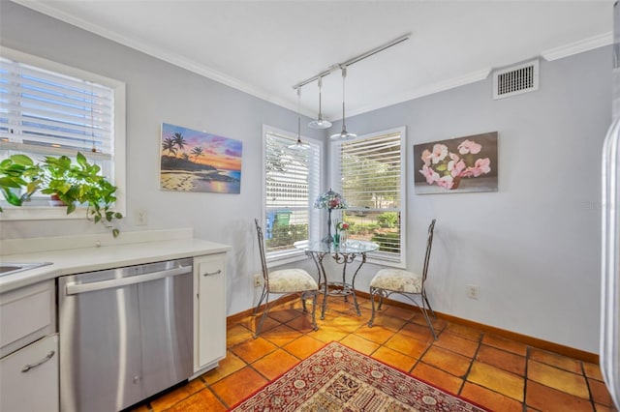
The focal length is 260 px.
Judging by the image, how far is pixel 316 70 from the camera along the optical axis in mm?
2406

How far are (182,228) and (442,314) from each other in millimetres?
2668

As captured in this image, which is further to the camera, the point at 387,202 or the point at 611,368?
the point at 387,202

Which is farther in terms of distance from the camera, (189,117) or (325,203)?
(325,203)

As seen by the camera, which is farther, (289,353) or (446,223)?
(446,223)

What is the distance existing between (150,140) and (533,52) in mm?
3184

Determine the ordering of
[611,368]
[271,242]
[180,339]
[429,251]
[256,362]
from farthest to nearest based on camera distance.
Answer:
1. [271,242]
2. [429,251]
3. [256,362]
4. [180,339]
5. [611,368]

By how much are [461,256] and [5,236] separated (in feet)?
11.4

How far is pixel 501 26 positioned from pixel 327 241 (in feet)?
7.57

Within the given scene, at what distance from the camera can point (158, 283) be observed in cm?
155

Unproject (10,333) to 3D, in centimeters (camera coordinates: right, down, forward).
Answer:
(-125, 53, 108)

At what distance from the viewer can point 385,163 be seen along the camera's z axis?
3.13m

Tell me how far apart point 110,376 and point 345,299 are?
2433 mm

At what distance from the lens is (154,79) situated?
2.08m

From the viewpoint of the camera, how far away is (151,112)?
2.06m

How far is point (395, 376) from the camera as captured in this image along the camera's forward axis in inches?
70.6

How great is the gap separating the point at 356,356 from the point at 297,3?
2.54 meters

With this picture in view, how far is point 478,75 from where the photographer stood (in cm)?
242

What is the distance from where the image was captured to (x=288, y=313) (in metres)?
2.84

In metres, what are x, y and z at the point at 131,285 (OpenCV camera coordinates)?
(-1.00, 0.45, 1.44)

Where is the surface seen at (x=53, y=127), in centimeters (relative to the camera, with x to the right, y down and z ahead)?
(-167, -51, 168)

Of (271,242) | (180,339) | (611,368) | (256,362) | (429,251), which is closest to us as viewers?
(611,368)

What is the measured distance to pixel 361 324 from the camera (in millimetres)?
2588
